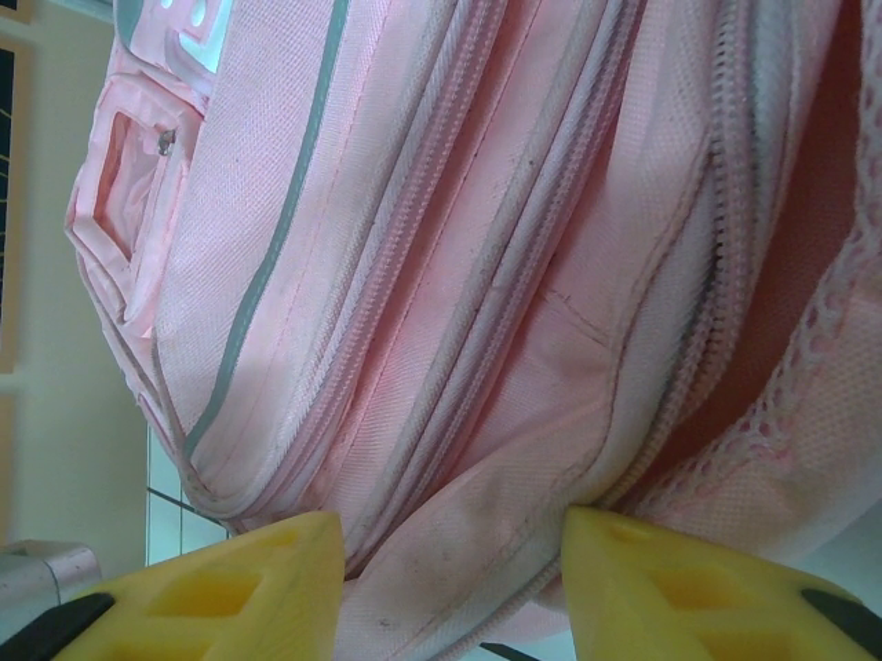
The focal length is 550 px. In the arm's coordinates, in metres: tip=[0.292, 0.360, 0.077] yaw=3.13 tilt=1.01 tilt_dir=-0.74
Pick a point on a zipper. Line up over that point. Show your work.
Zipper: pixel (460, 65)
Where the gripper would land: (491, 528)
Gap right in the picture ≈ -0.001 m
Gap up in the picture ≈ 0.090 m
Picture right, in the arm's axes = (cos(yaw), sin(yaw)) = (cos(3.13), sin(3.13)) = (-1.000, 0.012)
Picture up, in the arm's axes = (-sin(yaw), cos(yaw)) = (-0.012, -1.000)
Move = gap right × picture right + gap up × picture up = -0.001 × (-1.000, 0.012) + 0.090 × (-0.012, -1.000) = (0.000, -0.090) m
Target = tip + move = (0.292, 0.360) + (0.000, -0.090) = (0.292, 0.270) m
Distance to move = √(0.000² + (-0.090)²) = 0.090 m
Lined up before the move (within 0.02 m)? 0.090 ≥ 0.02, so no
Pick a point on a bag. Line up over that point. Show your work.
Bag: pixel (445, 274)
Where the gripper would land: (491, 528)
Gap right in the picture ≈ -0.017 m
Gap up in the picture ≈ 0.051 m
Picture right, in the arm's axes = (cos(yaw), sin(yaw)) = (cos(3.13), sin(3.13)) = (-1.000, 0.012)
Picture up, in the arm's axes = (-sin(yaw), cos(yaw)) = (-0.012, -1.000)
Move = gap right × picture right + gap up × picture up = -0.017 × (-1.000, 0.012) + 0.051 × (-0.012, -1.000) = (0.016, -0.051) m
Target = tip + move = (0.292, 0.360) + (0.016, -0.051) = (0.308, 0.309) m
Distance to move = √(0.016² + (-0.051)²) = 0.053 m
Lined up before the move (within 0.02 m)? 0.053 ≥ 0.02, so no
